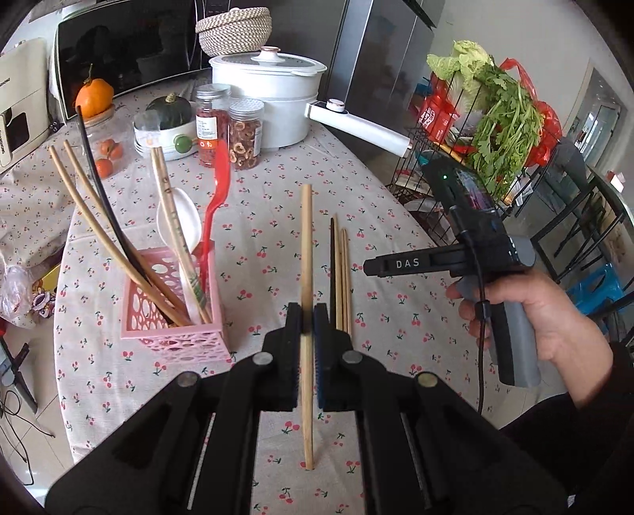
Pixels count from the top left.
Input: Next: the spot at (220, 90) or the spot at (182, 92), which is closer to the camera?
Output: The spot at (220, 90), by the look of it.
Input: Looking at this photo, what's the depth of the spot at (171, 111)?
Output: I'd estimate 344mm.
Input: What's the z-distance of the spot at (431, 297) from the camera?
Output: I'd say 304mm.
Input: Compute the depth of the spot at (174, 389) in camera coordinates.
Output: It's 60mm away.
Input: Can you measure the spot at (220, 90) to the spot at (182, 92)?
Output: My estimate is 353mm.
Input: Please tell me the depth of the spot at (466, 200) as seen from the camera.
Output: About 158mm from the camera.
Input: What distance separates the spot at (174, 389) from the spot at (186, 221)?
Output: approx 129mm
